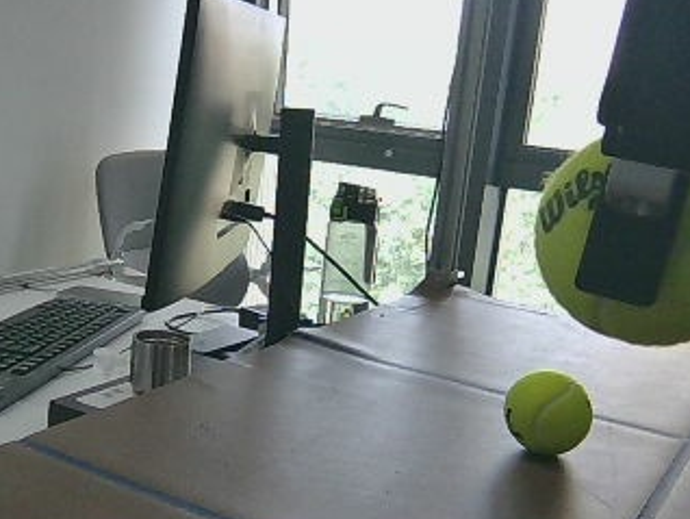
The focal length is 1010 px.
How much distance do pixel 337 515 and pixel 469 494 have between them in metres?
0.114

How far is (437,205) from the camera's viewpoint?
55.10 inches

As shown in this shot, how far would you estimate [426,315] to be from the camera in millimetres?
1245

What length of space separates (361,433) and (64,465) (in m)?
0.249

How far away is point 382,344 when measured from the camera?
1098 millimetres

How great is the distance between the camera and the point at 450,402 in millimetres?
923

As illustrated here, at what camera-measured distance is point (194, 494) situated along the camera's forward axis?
0.667 m

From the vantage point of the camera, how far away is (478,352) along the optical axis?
1.101 metres

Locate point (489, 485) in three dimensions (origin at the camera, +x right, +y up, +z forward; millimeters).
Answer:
(105, -165, 745)

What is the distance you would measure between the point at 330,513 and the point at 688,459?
34.9cm

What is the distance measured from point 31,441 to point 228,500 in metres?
0.166

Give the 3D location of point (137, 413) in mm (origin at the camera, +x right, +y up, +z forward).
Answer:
(-168, -125, 802)

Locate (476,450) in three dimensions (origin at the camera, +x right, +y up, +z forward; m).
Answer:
(0.104, -0.152, 0.812)

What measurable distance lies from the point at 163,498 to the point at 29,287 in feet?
3.331

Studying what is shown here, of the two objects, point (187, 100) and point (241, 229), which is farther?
point (241, 229)

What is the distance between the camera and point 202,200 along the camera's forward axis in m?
1.079

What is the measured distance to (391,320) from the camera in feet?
3.980

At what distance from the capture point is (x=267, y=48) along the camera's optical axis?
125.1cm

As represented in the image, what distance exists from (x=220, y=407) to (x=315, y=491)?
0.174m
